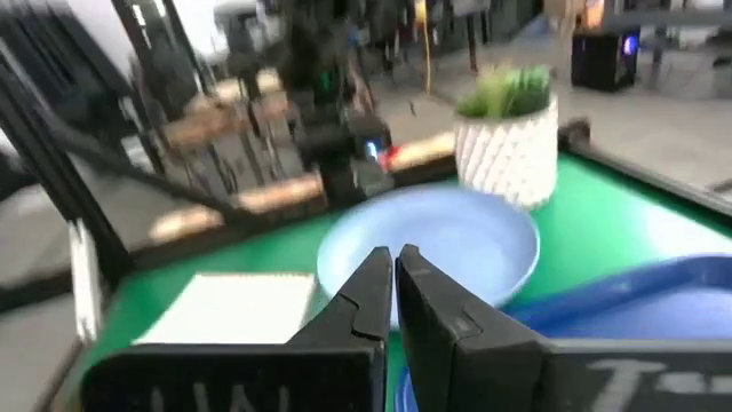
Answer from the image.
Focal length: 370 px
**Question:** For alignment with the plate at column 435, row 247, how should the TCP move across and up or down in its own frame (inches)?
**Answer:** Shift 3.0 in to the right and 6.1 in down.

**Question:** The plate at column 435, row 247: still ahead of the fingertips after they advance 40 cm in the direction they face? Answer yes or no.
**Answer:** no

